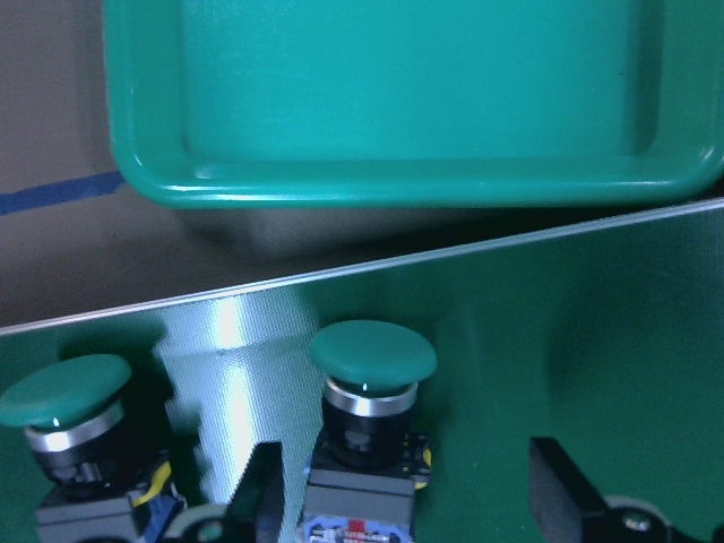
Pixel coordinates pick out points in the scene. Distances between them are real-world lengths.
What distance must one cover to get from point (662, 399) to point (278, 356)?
127mm

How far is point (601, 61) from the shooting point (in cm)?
22.3

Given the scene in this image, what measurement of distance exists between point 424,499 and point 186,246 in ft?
0.50

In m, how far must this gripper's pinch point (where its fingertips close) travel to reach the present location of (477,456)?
0.03

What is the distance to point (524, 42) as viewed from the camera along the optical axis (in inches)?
8.85

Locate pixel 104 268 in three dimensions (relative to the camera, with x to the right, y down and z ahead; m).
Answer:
(-0.124, -0.001, 0.251)

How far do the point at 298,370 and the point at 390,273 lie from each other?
0.05 metres

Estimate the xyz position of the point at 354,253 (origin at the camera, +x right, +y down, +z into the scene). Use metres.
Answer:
(-0.004, -0.008, 0.242)

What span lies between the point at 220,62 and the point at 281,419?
0.16 m

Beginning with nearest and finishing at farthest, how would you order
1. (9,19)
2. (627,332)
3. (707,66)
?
(627,332)
(707,66)
(9,19)

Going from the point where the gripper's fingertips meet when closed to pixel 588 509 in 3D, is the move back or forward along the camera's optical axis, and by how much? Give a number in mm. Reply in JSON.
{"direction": "back", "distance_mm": 47}

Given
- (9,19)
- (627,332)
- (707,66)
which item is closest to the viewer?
(627,332)

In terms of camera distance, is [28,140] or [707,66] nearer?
[707,66]

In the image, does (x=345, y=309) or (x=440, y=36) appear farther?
(x=440, y=36)

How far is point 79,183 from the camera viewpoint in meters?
0.25

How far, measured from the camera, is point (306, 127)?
23.4 centimetres

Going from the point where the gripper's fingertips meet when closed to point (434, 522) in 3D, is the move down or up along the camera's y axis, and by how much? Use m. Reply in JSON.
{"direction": "down", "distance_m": 0.029}

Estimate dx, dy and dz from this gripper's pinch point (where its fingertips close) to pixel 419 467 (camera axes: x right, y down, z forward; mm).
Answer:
(5, 2, 1)

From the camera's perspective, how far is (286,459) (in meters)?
0.18

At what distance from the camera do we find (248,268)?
246 millimetres

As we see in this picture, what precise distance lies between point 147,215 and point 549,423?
0.19 metres

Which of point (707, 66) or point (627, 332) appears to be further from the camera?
point (707, 66)

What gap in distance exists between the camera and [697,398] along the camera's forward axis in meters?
0.17

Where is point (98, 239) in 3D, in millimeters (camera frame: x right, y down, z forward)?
(-126, -15, 249)

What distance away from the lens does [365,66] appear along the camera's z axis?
23.0 centimetres

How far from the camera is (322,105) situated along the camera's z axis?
233 mm
